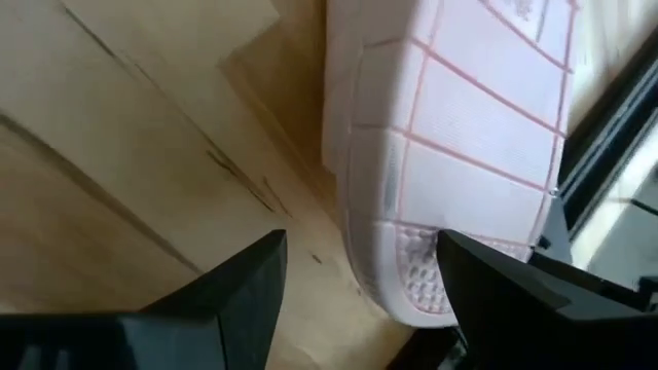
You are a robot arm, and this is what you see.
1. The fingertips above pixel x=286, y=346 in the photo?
yes
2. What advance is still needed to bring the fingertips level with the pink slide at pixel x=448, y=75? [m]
0.007 meters
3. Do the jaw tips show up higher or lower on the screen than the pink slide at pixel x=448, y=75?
lower
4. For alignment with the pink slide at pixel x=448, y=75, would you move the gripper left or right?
right
